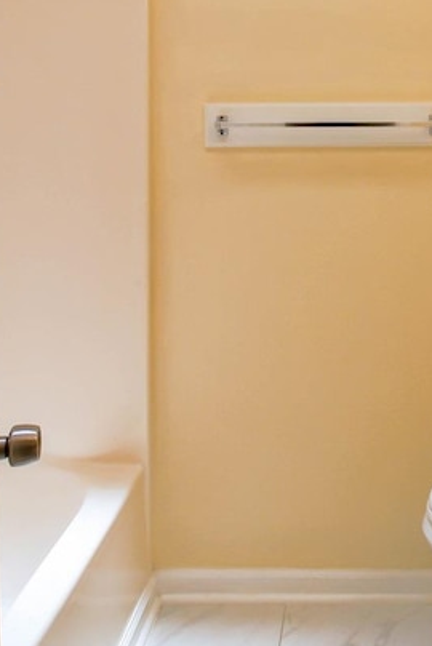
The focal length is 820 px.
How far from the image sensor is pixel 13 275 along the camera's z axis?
2.31 m

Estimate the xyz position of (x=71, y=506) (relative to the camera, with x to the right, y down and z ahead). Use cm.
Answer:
(-34, 43, 224)

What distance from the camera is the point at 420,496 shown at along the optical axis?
2320 millimetres

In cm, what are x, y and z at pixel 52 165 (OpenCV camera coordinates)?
(-44, -43, 223)

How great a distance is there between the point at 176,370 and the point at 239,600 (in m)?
0.64

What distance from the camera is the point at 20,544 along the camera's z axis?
2.29 meters

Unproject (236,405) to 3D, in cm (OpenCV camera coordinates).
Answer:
(6, 21, 233)

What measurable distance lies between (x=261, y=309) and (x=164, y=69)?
0.70 meters

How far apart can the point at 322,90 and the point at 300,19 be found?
0.20 m

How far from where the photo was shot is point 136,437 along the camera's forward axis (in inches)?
91.9

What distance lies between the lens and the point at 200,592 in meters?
2.45

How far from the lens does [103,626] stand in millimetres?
2003

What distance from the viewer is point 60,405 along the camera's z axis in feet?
7.70

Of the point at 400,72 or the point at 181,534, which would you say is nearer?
the point at 400,72

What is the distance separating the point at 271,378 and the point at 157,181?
2.01 feet

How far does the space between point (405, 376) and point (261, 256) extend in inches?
19.9

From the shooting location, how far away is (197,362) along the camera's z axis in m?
2.32

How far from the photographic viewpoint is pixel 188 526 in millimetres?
2426

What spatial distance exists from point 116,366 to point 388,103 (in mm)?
1005
